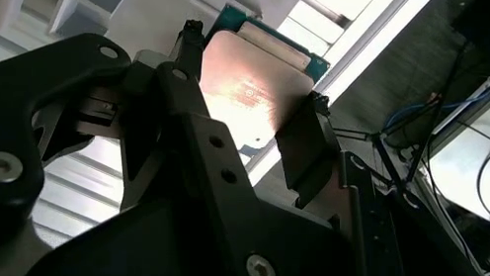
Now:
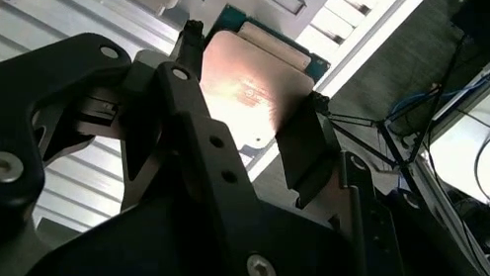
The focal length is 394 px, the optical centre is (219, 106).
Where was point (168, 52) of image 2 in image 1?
hidden
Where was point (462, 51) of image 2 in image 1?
[464, 59]
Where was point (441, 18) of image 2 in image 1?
[441, 23]
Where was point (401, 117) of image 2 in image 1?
[398, 130]
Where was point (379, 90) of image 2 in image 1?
[375, 100]
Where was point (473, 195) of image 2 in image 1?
[475, 211]
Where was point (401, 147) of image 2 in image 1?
[398, 161]
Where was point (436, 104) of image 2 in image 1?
[436, 116]
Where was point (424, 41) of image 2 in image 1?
[422, 47]
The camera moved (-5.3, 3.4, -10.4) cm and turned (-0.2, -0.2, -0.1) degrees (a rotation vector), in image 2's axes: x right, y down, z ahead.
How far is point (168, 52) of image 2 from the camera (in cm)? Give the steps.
Match in image 1: hidden, so can't triangulate
Depth by eye ≈ 43.5 cm
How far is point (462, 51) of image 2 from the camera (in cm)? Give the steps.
Match in image 1: (464, 59)
Lens distortion: small
Without the rotation = (464, 59) rotated by (0.2, 0.2, 0.1) degrees = (466, 58)
Disparity in y = 58 − 51 = 7 px, too small to triangulate
Depth by eye ≈ 131.6 cm
